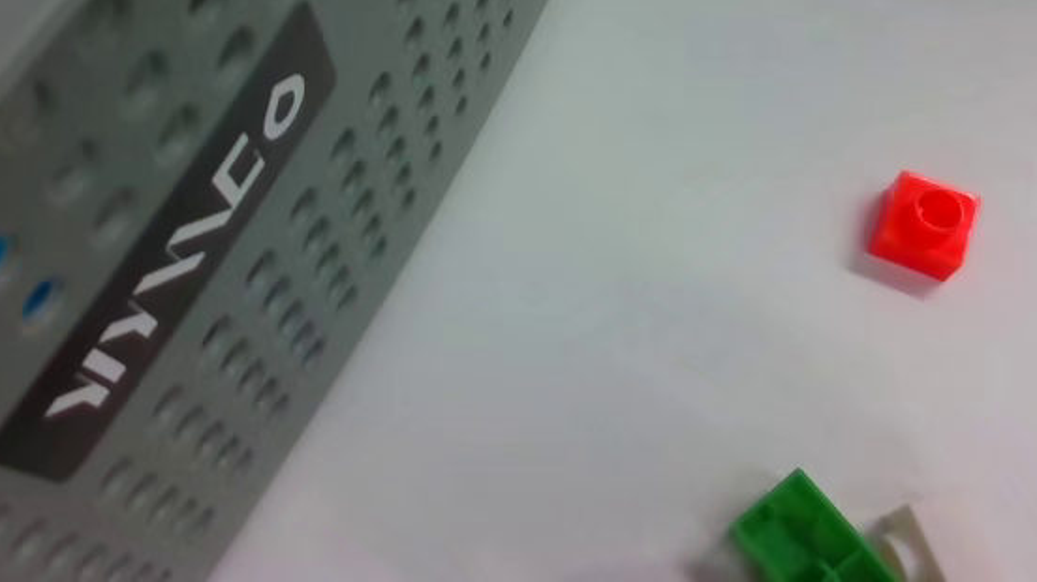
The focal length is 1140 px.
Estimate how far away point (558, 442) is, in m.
0.218
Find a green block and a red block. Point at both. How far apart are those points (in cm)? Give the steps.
Green block: pixel (804, 536), depth ≈ 20.0 cm
Red block: pixel (927, 226), depth ≈ 22.2 cm
Offset in the image plane ≈ 6.0 cm
Depth offset = 22.2 − 20.0 = 2.2 cm
Straight-line distance = √(offset in the image plane² + depth offset²) = √(6.0² + 2.2²) = 6.4 cm
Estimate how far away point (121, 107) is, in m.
0.105
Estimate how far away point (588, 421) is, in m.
0.219
